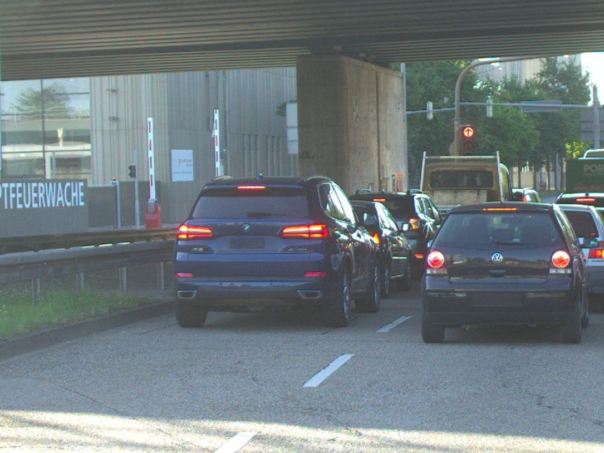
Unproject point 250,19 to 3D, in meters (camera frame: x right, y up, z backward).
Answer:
(-1.07, 4.23, -39.39)

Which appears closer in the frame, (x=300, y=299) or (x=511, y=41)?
(x=300, y=299)

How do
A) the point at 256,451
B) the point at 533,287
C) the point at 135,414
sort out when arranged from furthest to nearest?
the point at 533,287 → the point at 135,414 → the point at 256,451

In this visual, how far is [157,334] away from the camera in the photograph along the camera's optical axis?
66.8 ft

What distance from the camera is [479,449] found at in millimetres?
11256

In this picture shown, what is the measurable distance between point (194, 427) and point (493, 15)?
1122 inches

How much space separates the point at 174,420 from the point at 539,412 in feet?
8.24

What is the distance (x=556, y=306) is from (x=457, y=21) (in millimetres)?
22821

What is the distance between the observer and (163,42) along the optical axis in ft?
147

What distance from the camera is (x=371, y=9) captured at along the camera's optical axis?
122 ft

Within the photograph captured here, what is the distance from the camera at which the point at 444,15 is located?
131 ft

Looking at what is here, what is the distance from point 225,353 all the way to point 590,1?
20550 millimetres

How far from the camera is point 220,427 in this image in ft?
40.2

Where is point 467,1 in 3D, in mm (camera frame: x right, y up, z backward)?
(3115, 4209, -35873)

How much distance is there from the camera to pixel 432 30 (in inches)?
1777

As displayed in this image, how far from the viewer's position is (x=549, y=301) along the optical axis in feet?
61.5

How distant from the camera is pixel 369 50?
4867 cm

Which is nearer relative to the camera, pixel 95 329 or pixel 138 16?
pixel 95 329

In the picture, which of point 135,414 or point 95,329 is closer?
point 135,414

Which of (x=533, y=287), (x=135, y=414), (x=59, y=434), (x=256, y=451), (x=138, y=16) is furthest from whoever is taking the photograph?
(x=138, y=16)

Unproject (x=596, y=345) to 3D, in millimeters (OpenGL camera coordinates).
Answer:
(2902, -1162, -18684)

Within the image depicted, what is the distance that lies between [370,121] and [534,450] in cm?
3525

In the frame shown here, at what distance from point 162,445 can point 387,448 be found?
4.39 feet
